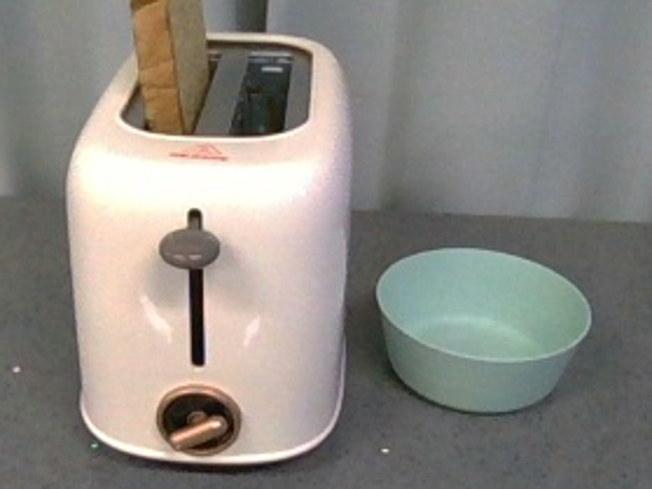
Prompt: Can the hand, opened 5 cm, get around the mint-green bowl near 482,328? Return a boolean.
Response: False

Prompt: which of the white toaster near 209,277 and the mint-green bowl near 482,328 does the camera see from farther away
Response: The mint-green bowl

